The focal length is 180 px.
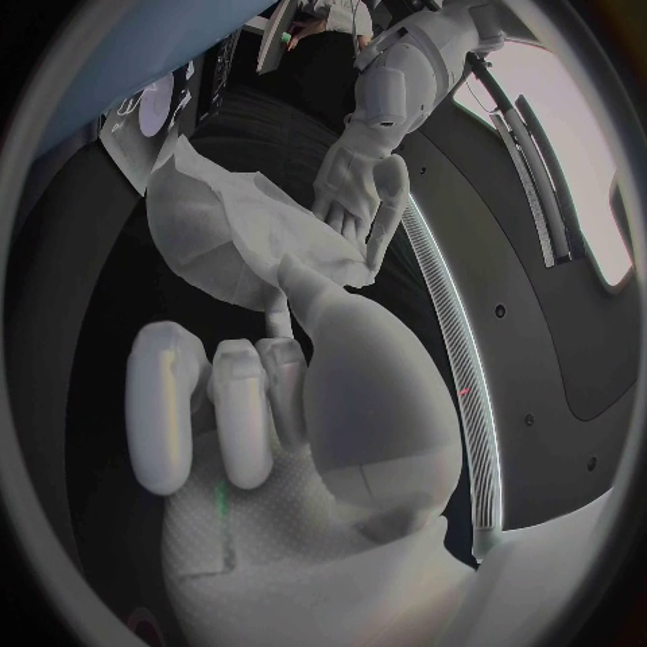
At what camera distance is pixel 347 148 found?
6.64 inches

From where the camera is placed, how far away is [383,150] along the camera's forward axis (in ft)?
0.542

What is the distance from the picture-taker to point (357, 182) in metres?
0.179

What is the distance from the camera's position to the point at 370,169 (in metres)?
0.171
